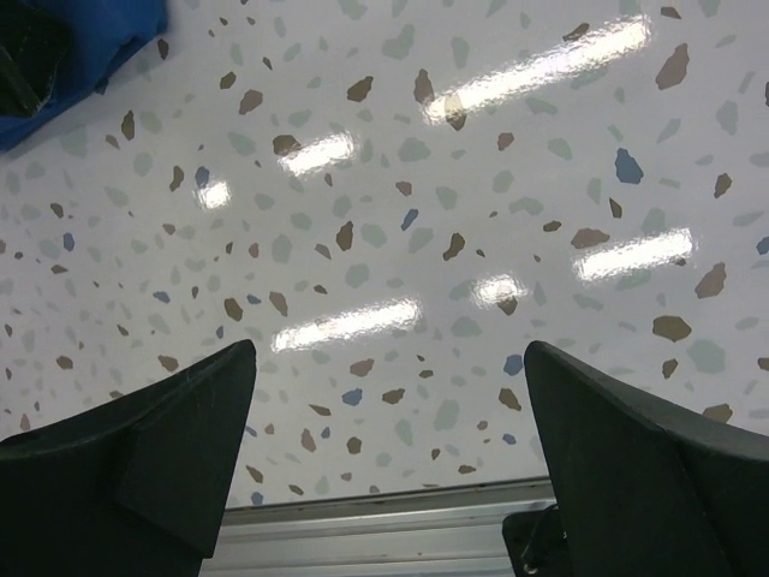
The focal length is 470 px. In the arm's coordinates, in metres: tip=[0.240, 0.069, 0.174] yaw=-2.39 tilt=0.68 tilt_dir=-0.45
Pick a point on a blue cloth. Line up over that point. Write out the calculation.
Blue cloth: at (111, 29)
Going straight down, the gripper lands at: (464, 262)
Offset right in the image ≈ -0.206 m
Offset up in the image ≈ 0.139 m
Image right, in the arm's axes = (cos(yaw), sin(yaw)) = (cos(-2.39), sin(-2.39)) = (-0.731, -0.683)
Image up, in the arm's axes = (-sin(yaw), cos(yaw)) = (0.683, -0.731)
Move = offset right × image right + offset up × image up = -0.206 × (-0.731, -0.683) + 0.139 × (0.683, -0.731) = (0.246, 0.039) m
Goal = tip + move = (0.240, 0.069) + (0.246, 0.039) = (0.486, 0.108) m
Length of the move = √(0.246² + 0.039²) = 0.249 m
Lined up to begin with (within 0.02 m)? 0.249 ≥ 0.02, so no
